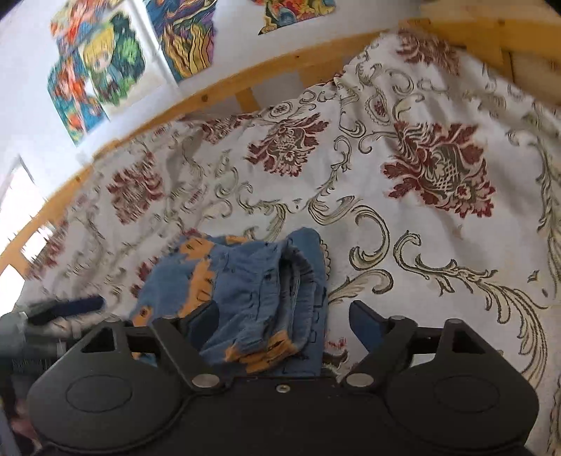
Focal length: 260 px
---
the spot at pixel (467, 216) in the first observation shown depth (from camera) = 20.7 cm
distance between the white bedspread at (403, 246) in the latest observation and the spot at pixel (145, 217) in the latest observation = 49.8 cm
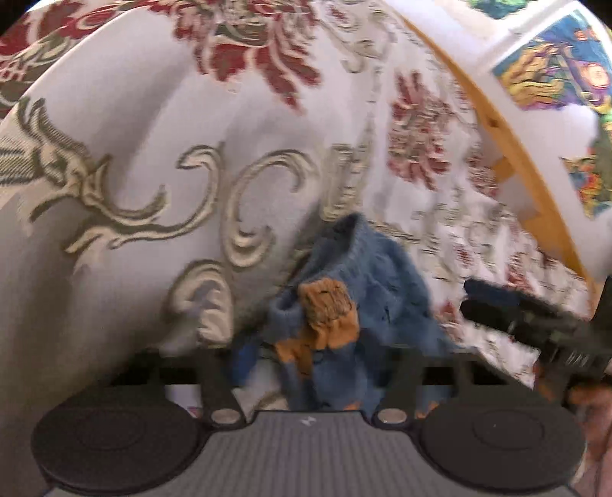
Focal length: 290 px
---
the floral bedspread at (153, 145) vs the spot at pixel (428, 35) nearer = The floral bedspread at (153, 145)
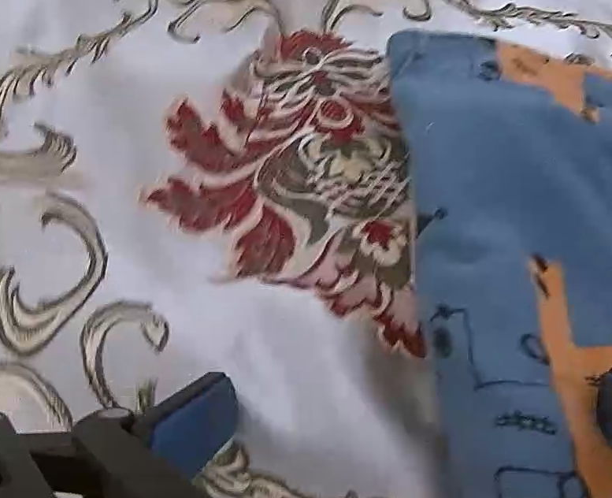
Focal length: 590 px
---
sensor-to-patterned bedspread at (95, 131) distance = 25.7 cm
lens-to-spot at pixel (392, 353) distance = 18.6 cm
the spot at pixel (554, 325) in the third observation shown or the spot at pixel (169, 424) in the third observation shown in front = The spot at pixel (169, 424) in the third observation shown
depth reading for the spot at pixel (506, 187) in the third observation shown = 17.6 cm
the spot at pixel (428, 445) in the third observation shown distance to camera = 15.5 cm
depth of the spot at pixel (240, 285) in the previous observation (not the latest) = 13.9 cm
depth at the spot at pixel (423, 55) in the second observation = 32.9 cm
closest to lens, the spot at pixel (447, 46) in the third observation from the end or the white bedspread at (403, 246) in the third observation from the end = The white bedspread at (403, 246) in the third observation from the end
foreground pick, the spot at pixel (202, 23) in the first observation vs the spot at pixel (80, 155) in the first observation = The spot at pixel (202, 23) in the first observation
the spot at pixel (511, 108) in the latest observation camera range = 19.1 cm
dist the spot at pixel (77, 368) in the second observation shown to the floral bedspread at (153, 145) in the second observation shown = 8.2 cm
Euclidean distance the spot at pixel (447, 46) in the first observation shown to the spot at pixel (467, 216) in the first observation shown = 46.2 cm
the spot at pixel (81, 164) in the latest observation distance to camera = 24.4 cm
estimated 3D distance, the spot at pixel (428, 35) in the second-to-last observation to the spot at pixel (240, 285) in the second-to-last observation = 68.9 cm
